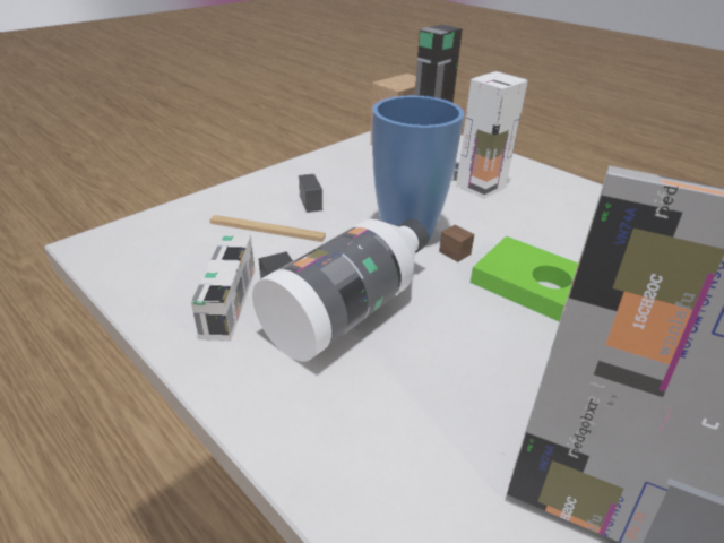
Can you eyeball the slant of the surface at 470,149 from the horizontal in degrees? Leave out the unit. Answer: 90
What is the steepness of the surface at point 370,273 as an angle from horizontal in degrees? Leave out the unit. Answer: 52
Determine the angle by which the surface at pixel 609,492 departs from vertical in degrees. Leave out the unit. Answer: 15
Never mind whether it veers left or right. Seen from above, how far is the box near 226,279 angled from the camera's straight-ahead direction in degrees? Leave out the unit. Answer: 1
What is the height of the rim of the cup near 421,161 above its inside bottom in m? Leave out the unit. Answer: 0.121
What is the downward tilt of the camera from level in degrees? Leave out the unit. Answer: 36
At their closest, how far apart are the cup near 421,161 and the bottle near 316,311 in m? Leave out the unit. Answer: 0.015
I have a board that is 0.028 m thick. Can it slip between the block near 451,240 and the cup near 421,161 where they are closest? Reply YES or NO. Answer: NO
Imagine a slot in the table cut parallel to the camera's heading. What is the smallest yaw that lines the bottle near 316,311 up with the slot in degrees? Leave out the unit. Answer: 40
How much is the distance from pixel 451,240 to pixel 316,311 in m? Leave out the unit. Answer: 0.190
